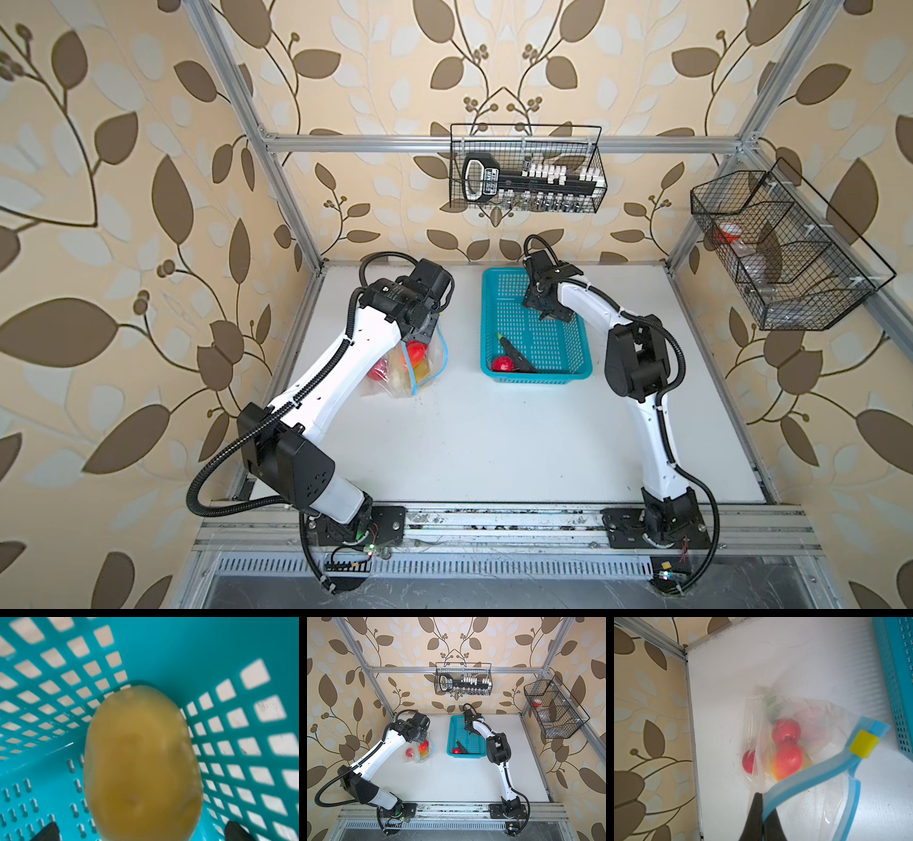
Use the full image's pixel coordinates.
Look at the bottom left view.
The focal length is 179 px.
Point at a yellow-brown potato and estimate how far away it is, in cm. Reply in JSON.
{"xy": [143, 769], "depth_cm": 8.5}
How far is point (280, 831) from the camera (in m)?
0.068
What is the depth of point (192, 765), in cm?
9.5
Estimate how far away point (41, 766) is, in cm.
13.9
